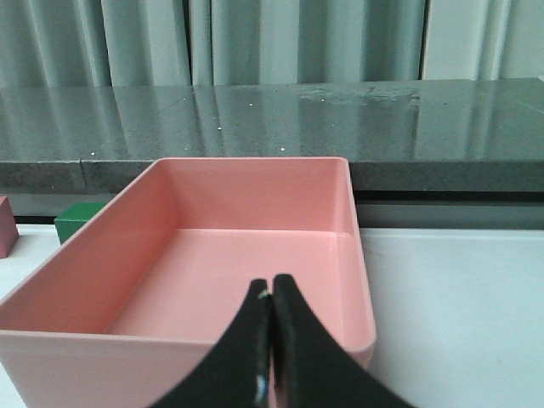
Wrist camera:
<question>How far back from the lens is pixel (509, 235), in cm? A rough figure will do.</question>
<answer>Roughly 52 centimetres from the viewpoint.</answer>
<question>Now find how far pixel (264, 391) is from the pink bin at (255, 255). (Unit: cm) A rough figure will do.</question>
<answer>Roughly 43 centimetres in a straight line.</answer>
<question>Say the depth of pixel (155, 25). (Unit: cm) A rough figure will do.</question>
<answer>Around 105 centimetres.</answer>
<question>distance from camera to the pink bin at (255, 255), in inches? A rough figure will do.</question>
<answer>Roughly 19 inches.</answer>
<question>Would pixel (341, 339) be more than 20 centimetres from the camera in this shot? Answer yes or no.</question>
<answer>yes</answer>
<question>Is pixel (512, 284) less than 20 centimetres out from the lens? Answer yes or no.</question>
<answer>no</answer>
